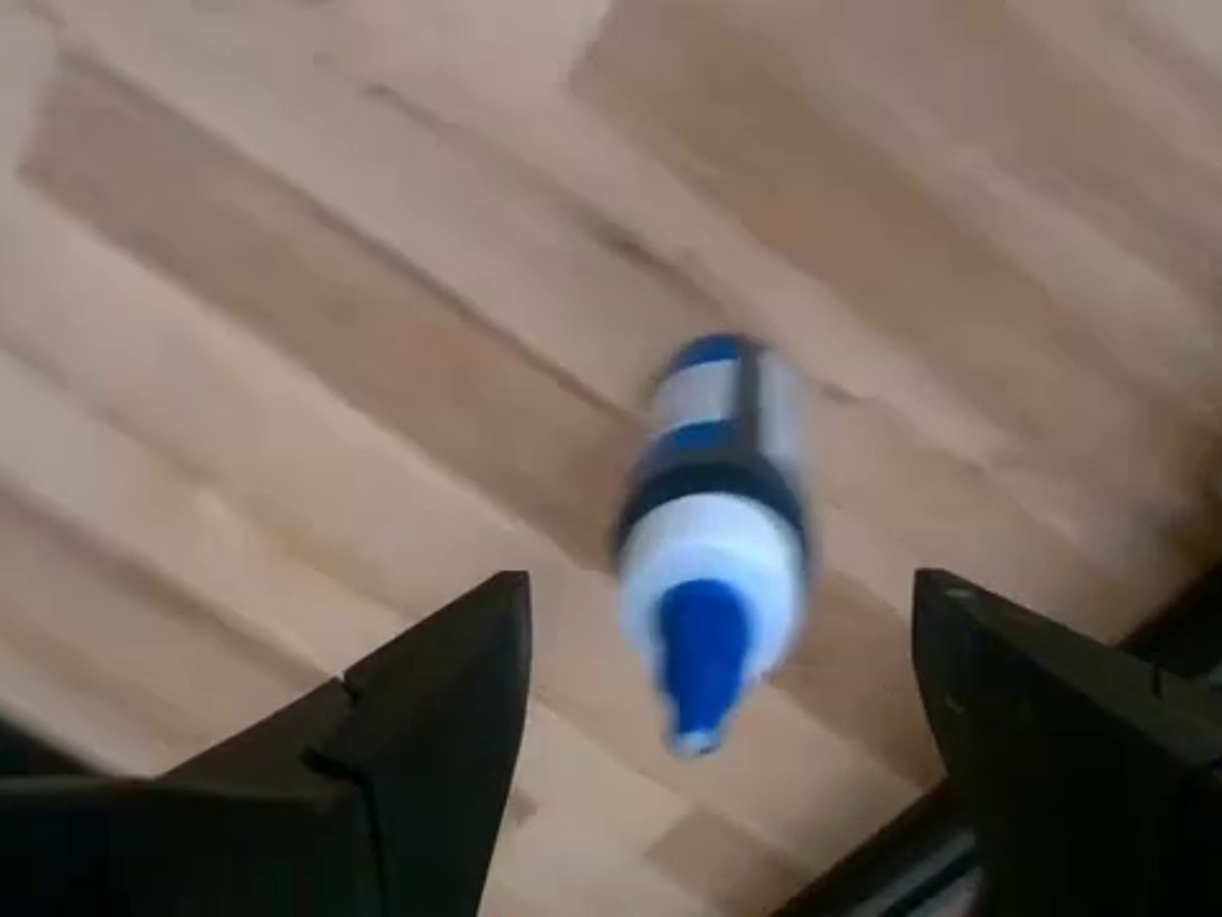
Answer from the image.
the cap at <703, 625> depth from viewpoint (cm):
12
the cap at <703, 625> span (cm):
2
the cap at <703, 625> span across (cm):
1
